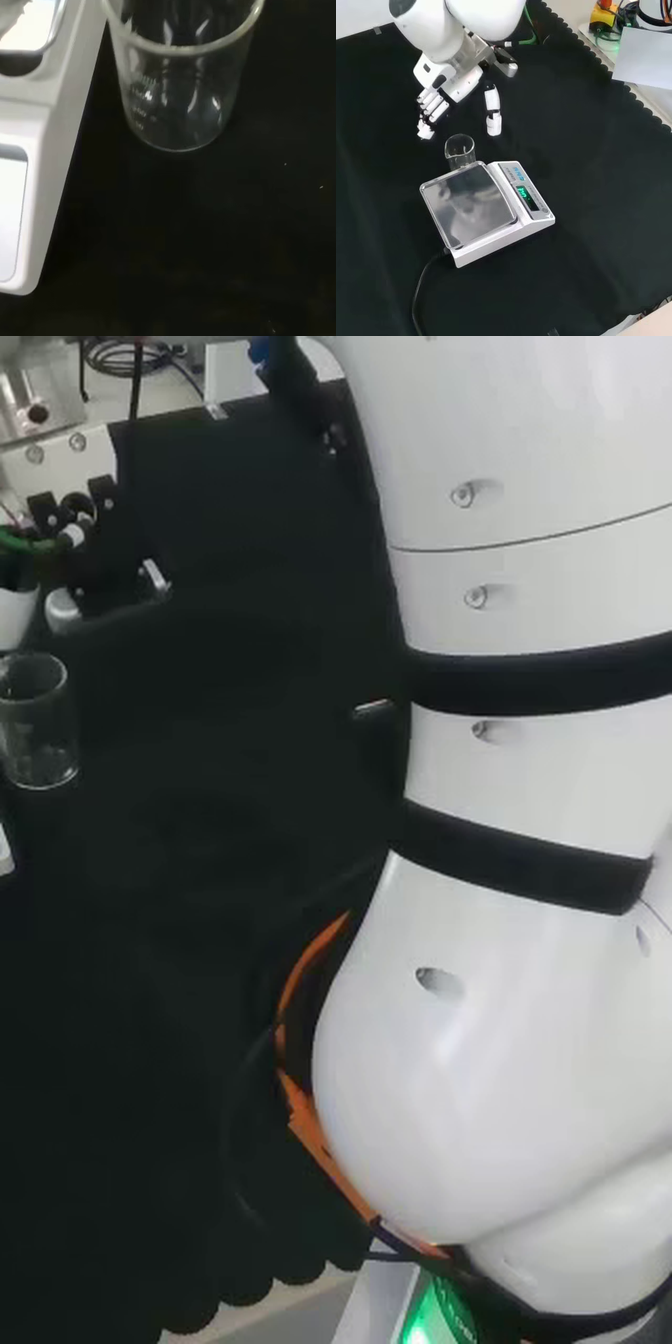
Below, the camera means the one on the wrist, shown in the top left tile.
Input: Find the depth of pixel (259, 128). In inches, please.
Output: 10.7 inches
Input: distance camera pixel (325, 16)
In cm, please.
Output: 30.5 centimetres
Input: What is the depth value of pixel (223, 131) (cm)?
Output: 27.0 centimetres
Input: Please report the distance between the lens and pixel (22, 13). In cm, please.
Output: 20.9 centimetres
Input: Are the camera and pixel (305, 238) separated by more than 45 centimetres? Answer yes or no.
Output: no
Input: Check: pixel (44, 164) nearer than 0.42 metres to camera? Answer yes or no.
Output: yes
